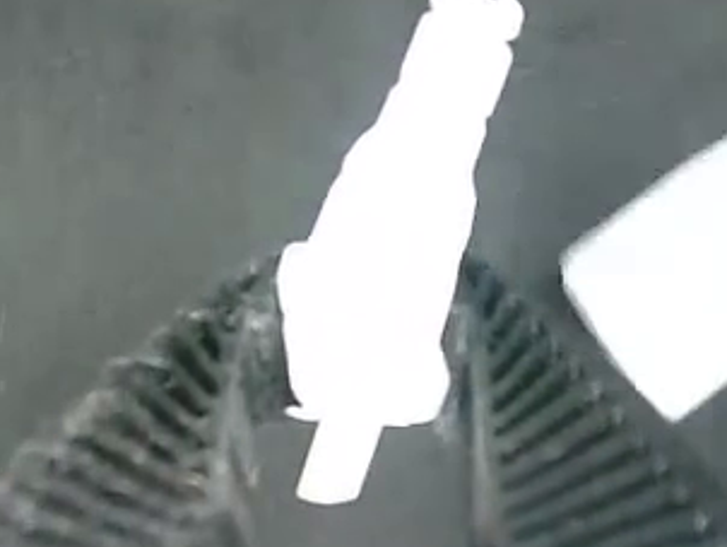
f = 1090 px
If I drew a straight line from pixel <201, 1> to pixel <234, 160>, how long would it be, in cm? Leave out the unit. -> 3.0
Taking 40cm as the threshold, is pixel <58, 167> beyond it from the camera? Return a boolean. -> False
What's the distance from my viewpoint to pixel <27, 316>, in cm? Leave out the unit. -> 21.1
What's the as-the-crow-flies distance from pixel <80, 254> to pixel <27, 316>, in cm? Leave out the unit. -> 1.6
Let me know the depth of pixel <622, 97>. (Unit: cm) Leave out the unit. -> 20.7
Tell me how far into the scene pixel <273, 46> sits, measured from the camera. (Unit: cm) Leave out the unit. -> 19.8
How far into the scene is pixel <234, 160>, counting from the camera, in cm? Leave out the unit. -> 20.5
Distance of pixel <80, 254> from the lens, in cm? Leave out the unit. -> 20.8
